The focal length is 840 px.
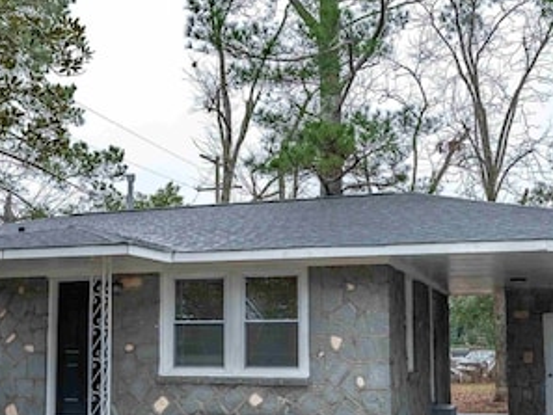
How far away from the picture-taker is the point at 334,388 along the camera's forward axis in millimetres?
9219

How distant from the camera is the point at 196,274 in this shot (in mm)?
9892

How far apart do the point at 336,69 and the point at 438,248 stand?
8375 mm

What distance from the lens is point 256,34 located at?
1709 cm

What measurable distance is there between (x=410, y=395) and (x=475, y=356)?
67.8 feet

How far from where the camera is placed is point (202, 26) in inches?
656

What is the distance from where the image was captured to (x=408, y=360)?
426 inches

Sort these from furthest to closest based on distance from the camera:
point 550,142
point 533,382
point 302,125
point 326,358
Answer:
point 550,142
point 302,125
point 533,382
point 326,358

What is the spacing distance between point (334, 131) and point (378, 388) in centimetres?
703

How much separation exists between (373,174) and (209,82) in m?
4.55

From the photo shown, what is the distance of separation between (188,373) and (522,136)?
48.1 feet

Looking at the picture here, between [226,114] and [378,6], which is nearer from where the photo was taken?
[378,6]

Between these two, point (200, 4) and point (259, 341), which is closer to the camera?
point (259, 341)

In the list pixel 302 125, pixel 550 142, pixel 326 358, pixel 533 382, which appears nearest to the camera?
pixel 326 358

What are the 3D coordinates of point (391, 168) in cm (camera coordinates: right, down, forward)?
(252, -84, 1870)

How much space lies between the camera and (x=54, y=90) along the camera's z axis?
641 centimetres

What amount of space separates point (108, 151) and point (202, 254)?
70.5 inches

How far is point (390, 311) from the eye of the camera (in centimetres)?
926

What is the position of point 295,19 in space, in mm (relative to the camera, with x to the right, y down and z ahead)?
(369, -3822, 17573)

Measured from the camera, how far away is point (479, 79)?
21947 mm

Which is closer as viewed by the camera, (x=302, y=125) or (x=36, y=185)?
(x=302, y=125)

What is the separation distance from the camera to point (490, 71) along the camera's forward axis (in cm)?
2195

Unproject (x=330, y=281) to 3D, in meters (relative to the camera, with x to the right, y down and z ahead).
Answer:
(0.60, 0.84, 9.45)
